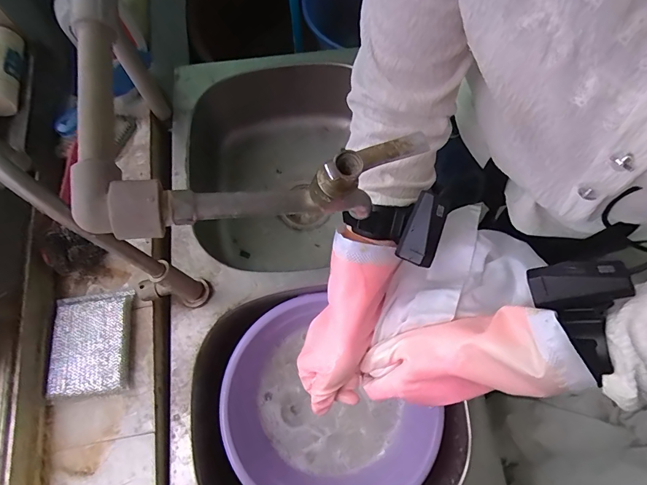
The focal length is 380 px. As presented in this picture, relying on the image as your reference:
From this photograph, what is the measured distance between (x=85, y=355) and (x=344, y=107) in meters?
0.609

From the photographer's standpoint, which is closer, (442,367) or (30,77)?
(442,367)

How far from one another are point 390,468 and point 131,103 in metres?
0.668

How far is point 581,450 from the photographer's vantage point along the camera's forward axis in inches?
23.96

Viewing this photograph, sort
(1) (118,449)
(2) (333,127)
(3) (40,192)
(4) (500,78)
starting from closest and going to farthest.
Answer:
(4) (500,78)
(3) (40,192)
(1) (118,449)
(2) (333,127)

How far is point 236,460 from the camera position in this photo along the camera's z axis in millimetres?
484

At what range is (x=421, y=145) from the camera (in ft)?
0.773

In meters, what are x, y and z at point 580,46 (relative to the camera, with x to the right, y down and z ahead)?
(0.138, -0.105, 0.202)

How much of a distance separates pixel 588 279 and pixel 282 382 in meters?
0.444

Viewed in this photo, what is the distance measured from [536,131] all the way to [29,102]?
0.618 metres

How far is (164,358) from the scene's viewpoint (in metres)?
0.496

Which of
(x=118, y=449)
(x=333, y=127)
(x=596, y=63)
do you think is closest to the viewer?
(x=596, y=63)

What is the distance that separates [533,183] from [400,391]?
0.773 feet

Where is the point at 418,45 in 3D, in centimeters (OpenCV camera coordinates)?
(7.4, -15.3, 29.1)

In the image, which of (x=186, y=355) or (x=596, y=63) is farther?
(x=186, y=355)

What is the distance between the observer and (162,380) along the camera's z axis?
480mm

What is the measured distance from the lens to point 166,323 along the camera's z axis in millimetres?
499

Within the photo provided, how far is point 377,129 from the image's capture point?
0.354 metres

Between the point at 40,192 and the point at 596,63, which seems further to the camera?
the point at 40,192

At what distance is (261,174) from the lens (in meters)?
0.805

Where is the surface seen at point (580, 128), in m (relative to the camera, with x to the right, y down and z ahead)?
(0.161, -0.071, 0.236)

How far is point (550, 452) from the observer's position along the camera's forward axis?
2.037ft

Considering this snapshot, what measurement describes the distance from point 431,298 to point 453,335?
4.5cm
